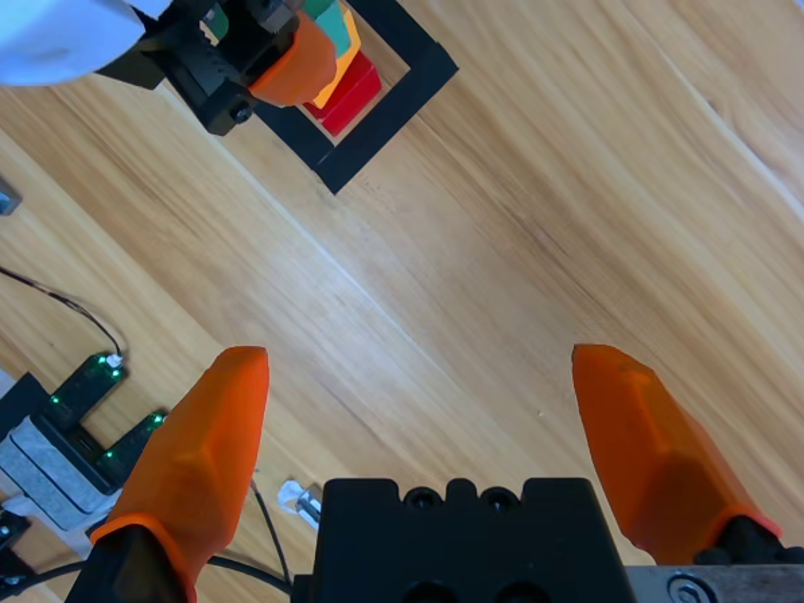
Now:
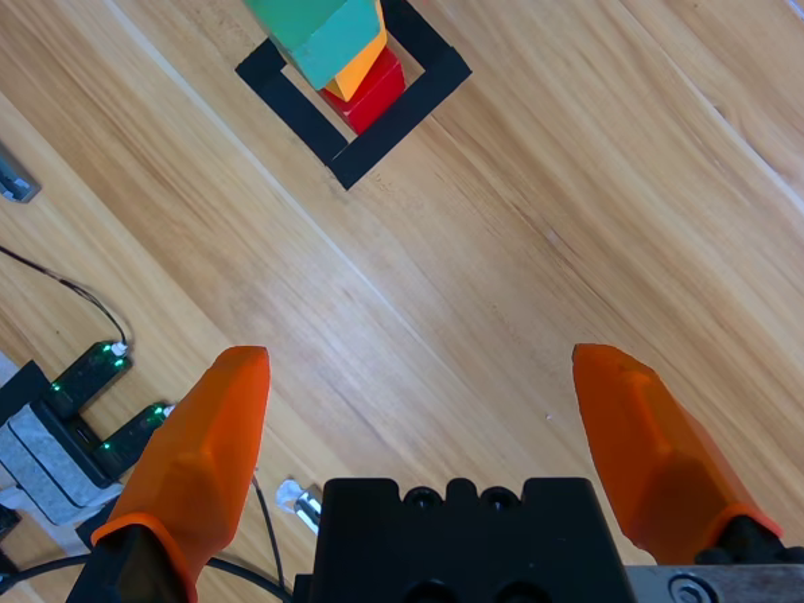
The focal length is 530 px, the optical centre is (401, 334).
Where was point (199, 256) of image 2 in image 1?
[189, 265]
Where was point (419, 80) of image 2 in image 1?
[404, 78]
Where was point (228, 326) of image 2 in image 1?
[221, 334]
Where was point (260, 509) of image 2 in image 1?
[261, 510]
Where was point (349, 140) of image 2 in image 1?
[334, 143]
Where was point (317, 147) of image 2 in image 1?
[302, 151]
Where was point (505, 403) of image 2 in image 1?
[498, 401]
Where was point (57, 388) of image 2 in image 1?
[56, 400]
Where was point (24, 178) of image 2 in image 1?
[4, 190]
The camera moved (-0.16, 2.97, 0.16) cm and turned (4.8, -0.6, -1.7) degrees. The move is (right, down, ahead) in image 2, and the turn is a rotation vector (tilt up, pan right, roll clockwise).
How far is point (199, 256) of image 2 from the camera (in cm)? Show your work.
In image 1: (189, 265)
Lens distortion: small
With the camera's turn undone = (189, 265) rotated by (-4.8, 0.6, 1.7) degrees = (198, 304)
Disparity in y = 304 − 256 = 48 px
Pixels from centre = 304 − 334 = -30 px
Depth = (focal length × move down − pixels from centre × move ahead) ÷ disparity = (530 × 2.97 − (-30) × 0.16) ÷ 48 = (1574.1 − (-4.8)) ÷ 48 = 1578.9 ÷ 48 = 32.9 cm
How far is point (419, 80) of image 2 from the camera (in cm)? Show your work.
In image 1: (404, 78)
Lens distortion: small
With the camera's turn undone = (404, 78) rotated by (-4.8, 0.6, 1.7) degrees = (416, 131)
Disparity in y = 131 − 80 = 51 px
Pixels from centre = 131 − 334 = -203 px
Depth = (focal length × move down − pixels from centre × move ahead) ÷ disparity = (530 × 2.97 − (-203) × 0.16) ÷ 51 = (1574.1 − (-32.48)) ÷ 51 = 1606.58 ÷ 51 = 31.5 cm
